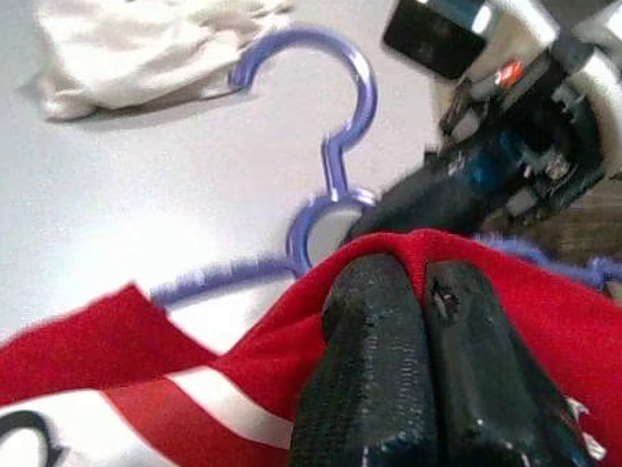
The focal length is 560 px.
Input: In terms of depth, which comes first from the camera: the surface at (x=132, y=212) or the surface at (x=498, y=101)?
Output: The surface at (x=498, y=101)
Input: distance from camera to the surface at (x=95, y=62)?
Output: Roughly 43.4 centimeters
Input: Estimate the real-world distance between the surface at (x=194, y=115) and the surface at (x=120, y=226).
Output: Roughly 14.1 centimeters
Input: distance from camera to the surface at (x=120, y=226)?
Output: Roughly 33.5 centimeters
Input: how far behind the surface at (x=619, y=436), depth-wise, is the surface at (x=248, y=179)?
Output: Roughly 28.6 centimeters
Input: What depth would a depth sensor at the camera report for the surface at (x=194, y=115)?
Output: Roughly 44.3 centimeters
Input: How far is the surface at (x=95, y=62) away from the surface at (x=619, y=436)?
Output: Roughly 44.1 centimeters
